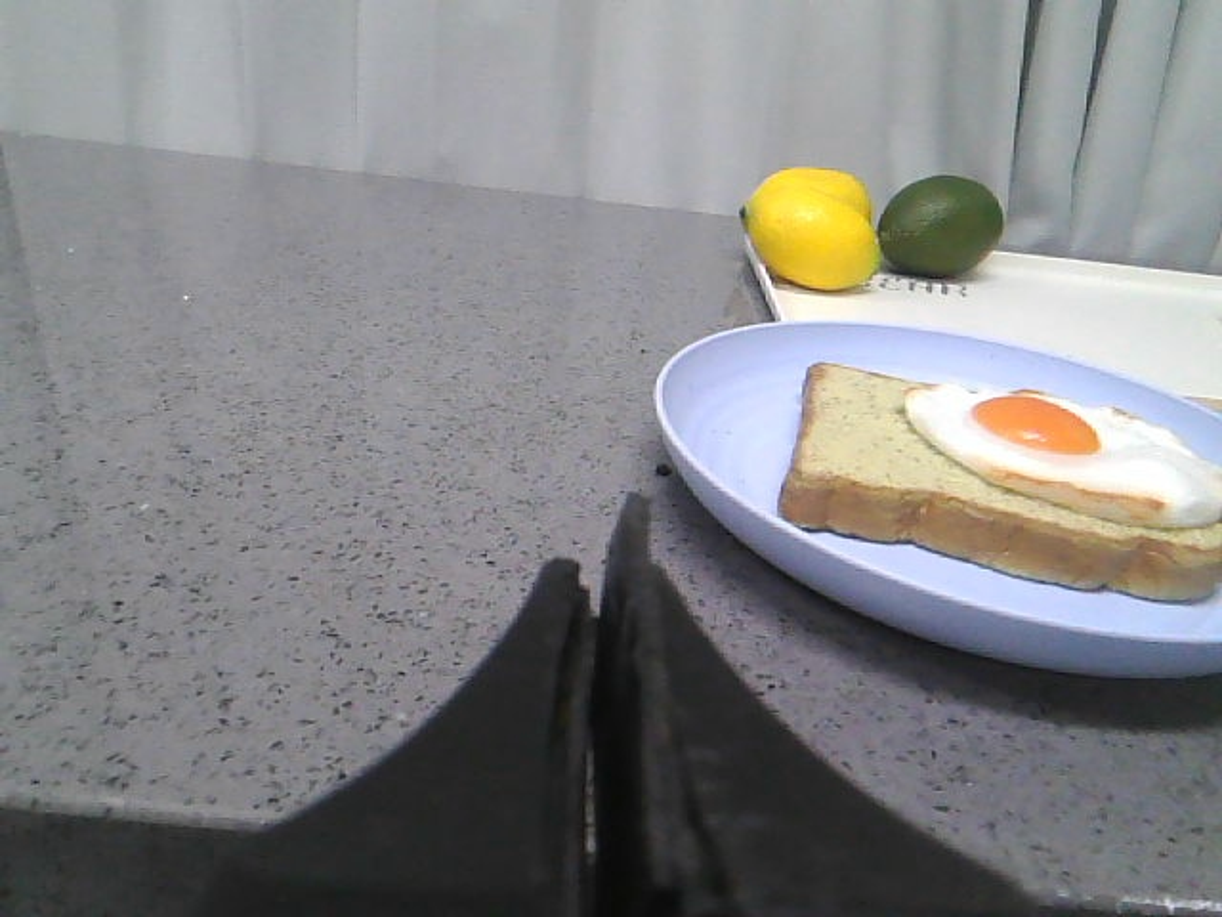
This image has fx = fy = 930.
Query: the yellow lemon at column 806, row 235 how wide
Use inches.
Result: About 2.2 in
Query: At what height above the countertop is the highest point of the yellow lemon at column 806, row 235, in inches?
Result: About 2.1 in
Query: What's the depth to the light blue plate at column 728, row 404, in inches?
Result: About 14.7 in
